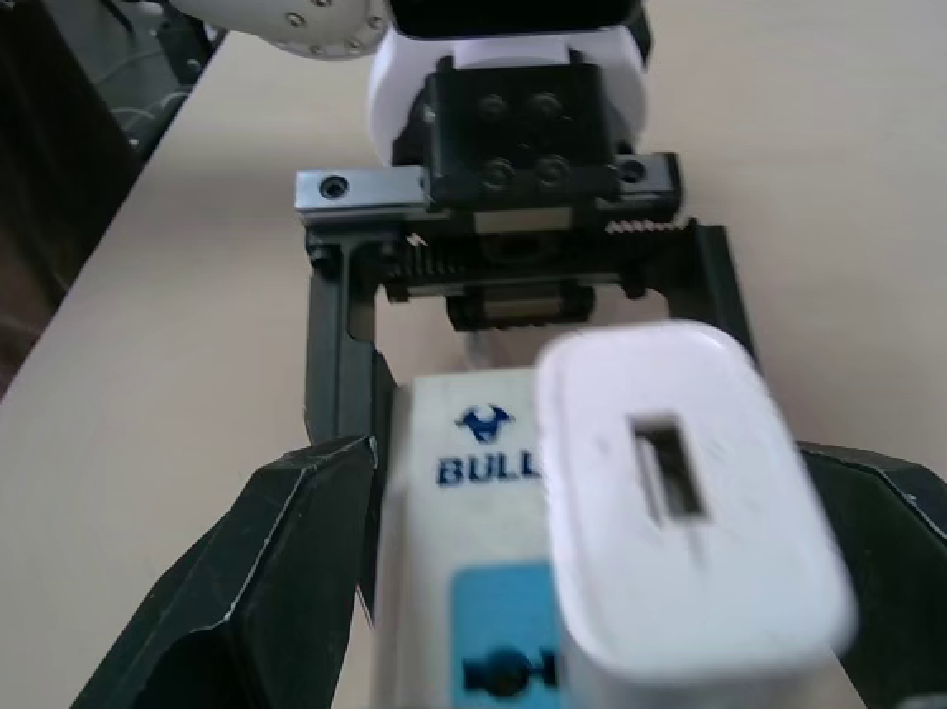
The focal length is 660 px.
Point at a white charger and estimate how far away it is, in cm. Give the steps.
Position in the image: (703, 589)
Endpoints: (550, 552), (829, 527)
Span in the image = sqrt((829 - 550)^2 + (552 - 527)^2) = 280 px
Real span ≈ 3.0 cm
Distance from the camera = focal length * real span / span in the image = 660 * 3.0 / 280 = 7.1 cm
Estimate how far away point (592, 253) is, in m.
0.142
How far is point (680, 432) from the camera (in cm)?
7.7
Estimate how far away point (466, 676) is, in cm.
9.9
